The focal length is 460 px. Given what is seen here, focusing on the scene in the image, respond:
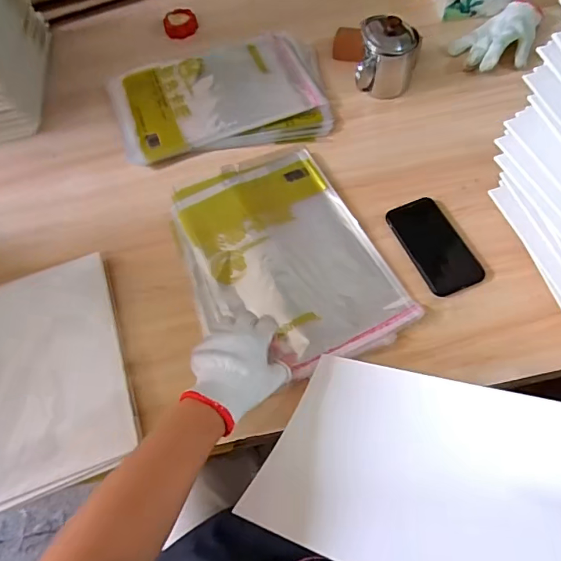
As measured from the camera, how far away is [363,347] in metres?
0.569

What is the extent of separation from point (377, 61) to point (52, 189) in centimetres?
56.2

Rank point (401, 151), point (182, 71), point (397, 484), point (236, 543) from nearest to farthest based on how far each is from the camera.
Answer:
point (397, 484) < point (236, 543) < point (401, 151) < point (182, 71)

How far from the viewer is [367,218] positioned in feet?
2.161

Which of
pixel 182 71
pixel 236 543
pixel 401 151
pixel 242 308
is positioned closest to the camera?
pixel 236 543

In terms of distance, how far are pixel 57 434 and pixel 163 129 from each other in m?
0.491

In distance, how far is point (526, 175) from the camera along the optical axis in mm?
522

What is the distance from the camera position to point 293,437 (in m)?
0.499

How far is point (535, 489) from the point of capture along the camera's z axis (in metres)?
0.406

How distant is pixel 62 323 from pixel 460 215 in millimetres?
575

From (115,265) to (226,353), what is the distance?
0.849 feet

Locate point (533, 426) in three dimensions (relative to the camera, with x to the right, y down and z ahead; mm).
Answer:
(237, 137, 429)

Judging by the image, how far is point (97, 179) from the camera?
2.440 feet

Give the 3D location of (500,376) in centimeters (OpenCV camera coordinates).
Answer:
(26.2, 11.4, 54.5)

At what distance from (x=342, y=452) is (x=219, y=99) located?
602 mm

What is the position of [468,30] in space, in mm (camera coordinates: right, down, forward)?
(336, -448, 820)

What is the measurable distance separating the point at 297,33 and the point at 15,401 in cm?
78.6

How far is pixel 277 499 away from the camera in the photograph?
0.450 metres

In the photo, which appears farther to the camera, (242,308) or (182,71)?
(182,71)

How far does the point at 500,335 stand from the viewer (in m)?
0.567

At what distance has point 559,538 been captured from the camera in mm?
384

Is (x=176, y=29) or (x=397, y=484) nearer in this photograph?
(x=397, y=484)

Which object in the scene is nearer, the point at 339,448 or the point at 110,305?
the point at 339,448
